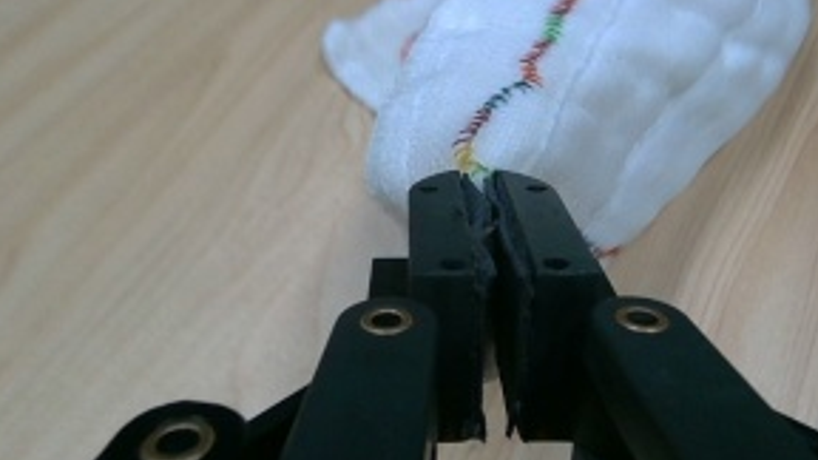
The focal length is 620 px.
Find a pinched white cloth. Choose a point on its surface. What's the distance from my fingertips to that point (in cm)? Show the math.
Where the fingertips would meet: at (489, 252), depth ≈ 11.2 cm
Pinched white cloth: at (575, 61), depth ≈ 14.0 cm
Forward = object depth - fingertip depth = 14.0 - 11.2 = 2.8 cm
Right of the fingertips ≈ 2.2 cm
Down from the fingertips ≈ -4.3 cm
Distance = sqrt(forward^2 + right^2 + down^2) = sqrt(2.8^2 + 2.2^2 + (-4.3)^2) = 5.6 cm
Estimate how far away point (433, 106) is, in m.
0.120
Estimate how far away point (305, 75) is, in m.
0.254
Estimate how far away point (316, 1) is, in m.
0.281
